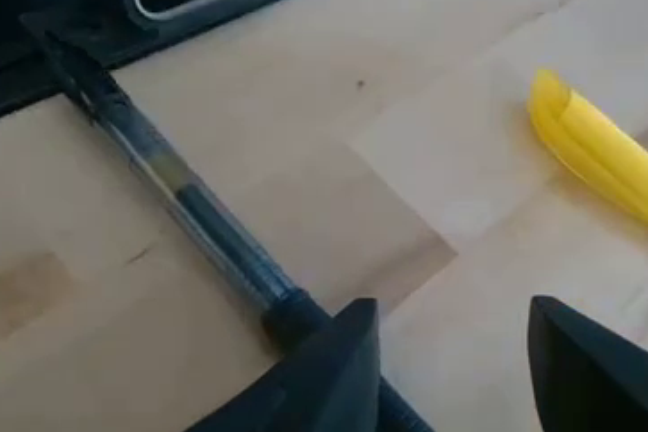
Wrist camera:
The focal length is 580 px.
1. With sorted(objs, key=lambda o: -o.x), would the yellow marker near 595,149 appear after or before a detection at the image's centre column? Answer in JSON.
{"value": "before"}
2. Cropping away the half of the image with the yellow marker near 595,149, which half would be kept, left or right? Answer in JSON.
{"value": "left"}
